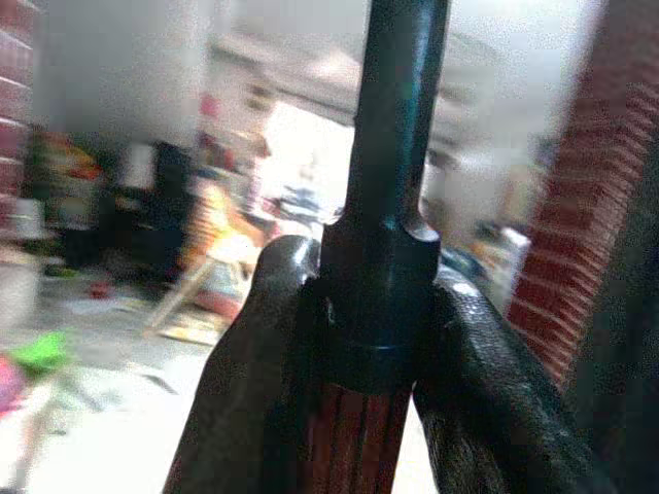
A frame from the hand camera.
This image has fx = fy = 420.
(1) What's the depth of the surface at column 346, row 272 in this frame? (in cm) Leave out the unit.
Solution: 7.2
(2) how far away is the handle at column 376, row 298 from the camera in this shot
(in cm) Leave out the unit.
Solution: 7.1
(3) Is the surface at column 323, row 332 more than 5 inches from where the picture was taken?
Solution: no
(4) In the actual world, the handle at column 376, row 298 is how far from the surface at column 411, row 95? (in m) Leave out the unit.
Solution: 0.033
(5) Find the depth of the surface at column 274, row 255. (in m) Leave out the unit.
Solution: 0.081
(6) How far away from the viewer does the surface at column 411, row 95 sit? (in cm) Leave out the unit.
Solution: 6.5
